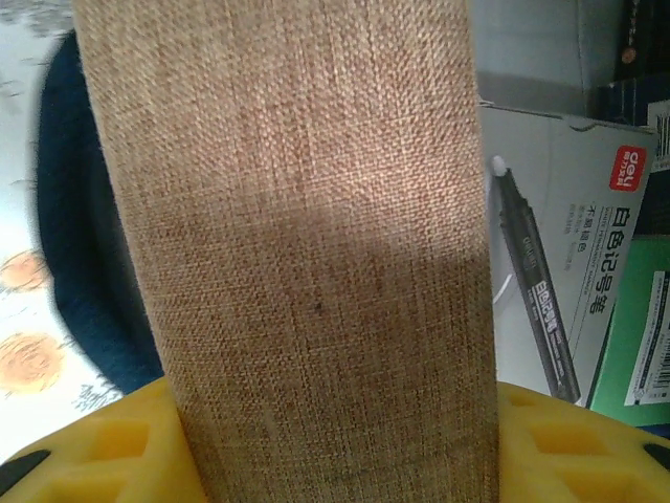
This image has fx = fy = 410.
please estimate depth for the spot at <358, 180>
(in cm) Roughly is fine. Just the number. 6
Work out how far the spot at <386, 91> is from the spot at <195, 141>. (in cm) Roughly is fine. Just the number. 3
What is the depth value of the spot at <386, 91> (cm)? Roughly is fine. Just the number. 6
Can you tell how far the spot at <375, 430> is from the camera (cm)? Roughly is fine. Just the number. 7
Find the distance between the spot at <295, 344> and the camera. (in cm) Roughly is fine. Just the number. 7
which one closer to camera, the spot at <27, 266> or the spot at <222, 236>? spot at <222, 236>
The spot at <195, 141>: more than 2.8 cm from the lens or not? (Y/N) Y.
